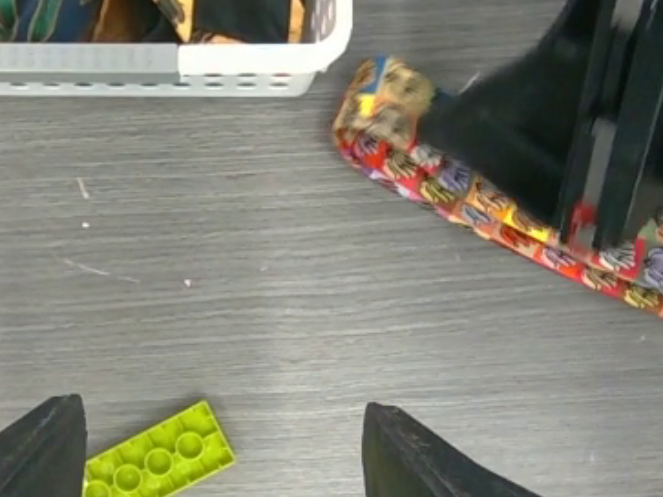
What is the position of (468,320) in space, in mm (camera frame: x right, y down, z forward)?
(64, 35, 387)

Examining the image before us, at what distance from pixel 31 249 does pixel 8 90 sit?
76 millimetres

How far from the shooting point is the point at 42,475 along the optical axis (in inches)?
4.29

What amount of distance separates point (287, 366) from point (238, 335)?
2.8 cm

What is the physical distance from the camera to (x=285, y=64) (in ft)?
0.99

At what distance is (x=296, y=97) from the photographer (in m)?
0.39

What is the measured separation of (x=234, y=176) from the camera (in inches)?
14.97

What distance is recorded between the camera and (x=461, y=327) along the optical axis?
15.20 inches

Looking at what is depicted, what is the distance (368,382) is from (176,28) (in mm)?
181

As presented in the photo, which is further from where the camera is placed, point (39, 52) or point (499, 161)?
point (499, 161)

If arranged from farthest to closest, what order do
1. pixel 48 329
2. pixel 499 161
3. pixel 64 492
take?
pixel 48 329, pixel 499 161, pixel 64 492

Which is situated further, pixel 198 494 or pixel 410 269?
pixel 410 269

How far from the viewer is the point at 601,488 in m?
0.39

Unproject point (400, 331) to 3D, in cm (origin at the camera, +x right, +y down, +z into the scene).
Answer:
(3.2, 4.0, 38.2)

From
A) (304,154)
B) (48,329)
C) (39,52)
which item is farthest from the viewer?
(304,154)

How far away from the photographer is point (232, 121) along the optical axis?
0.38m

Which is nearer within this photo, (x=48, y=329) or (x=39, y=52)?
(x=39, y=52)

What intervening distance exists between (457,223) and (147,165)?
5.97 inches

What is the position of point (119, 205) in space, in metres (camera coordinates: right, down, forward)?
(-0.102, -0.021, 0.372)

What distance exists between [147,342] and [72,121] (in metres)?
0.11

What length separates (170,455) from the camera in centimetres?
34.8

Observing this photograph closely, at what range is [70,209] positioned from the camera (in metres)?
0.37

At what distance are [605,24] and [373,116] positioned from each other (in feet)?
0.42
